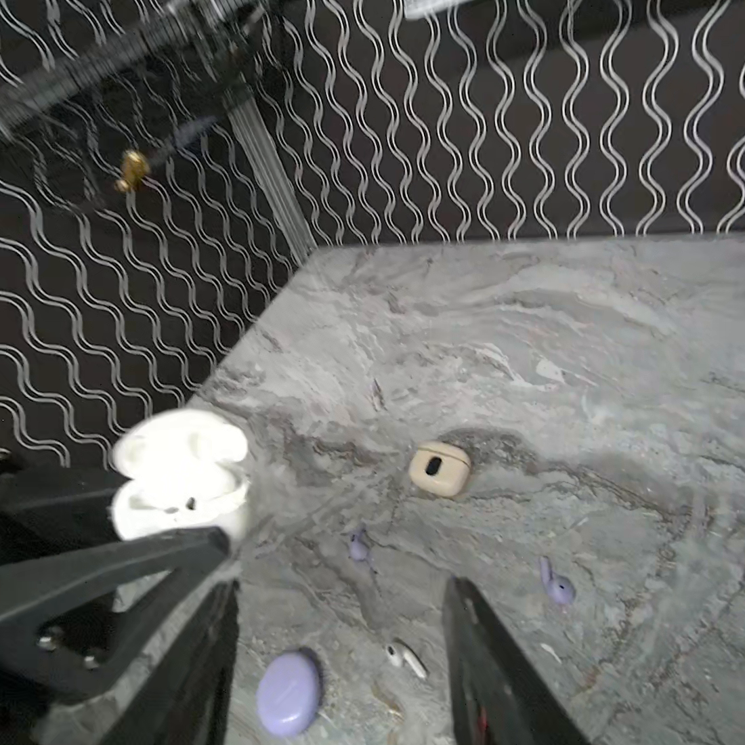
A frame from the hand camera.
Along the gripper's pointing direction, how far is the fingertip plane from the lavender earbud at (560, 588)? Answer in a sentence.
The along-axis distance from the fingertips to the lavender earbud at (560, 588) works out to 15.4 cm.

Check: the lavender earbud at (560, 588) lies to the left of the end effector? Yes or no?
No

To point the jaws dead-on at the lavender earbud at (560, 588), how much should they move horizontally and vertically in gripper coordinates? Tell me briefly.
Move 16.1 cm to the right and 20.3 cm down.

